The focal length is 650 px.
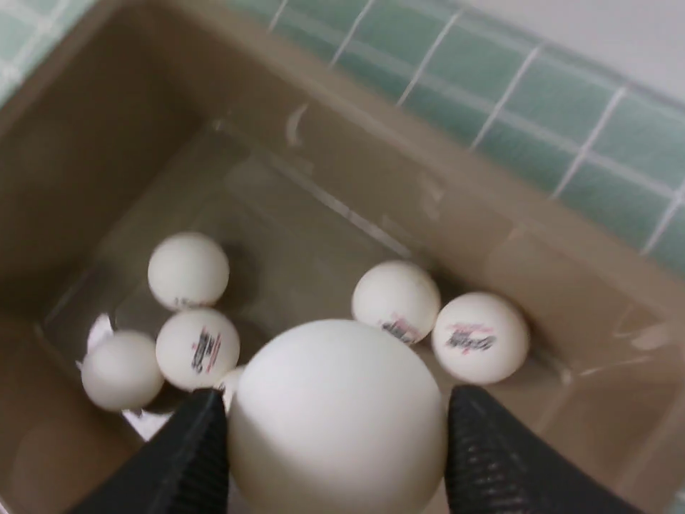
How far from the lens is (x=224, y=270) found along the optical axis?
335 mm

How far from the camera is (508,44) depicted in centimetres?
36.2

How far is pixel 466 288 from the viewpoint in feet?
1.059

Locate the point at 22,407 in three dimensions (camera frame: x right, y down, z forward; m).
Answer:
(-0.148, 0.070, 0.293)

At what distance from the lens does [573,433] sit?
277 millimetres

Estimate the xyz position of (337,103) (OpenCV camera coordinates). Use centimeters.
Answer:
(-0.2, -6.2, 26.4)

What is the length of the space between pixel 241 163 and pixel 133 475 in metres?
0.300

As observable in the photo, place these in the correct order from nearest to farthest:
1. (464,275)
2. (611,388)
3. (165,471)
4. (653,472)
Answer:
1. (165,471)
2. (653,472)
3. (611,388)
4. (464,275)

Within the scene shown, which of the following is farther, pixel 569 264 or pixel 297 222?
pixel 297 222

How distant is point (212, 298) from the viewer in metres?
0.327

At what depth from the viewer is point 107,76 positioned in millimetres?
317

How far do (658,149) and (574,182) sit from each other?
0.043 m

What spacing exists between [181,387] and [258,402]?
24.0 cm

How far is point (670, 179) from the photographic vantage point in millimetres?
324

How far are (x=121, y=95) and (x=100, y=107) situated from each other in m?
0.012

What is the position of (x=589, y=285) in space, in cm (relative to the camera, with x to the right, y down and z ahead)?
(9.0, 1.0, 24.0)

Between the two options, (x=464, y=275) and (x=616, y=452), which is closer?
(x=616, y=452)

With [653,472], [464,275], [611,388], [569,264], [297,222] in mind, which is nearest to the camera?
[653,472]

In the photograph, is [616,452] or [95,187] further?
[95,187]

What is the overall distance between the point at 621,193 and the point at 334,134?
0.482ft

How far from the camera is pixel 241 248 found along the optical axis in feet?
1.165

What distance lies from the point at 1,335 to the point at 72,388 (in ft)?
0.156

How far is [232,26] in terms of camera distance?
10.99 inches
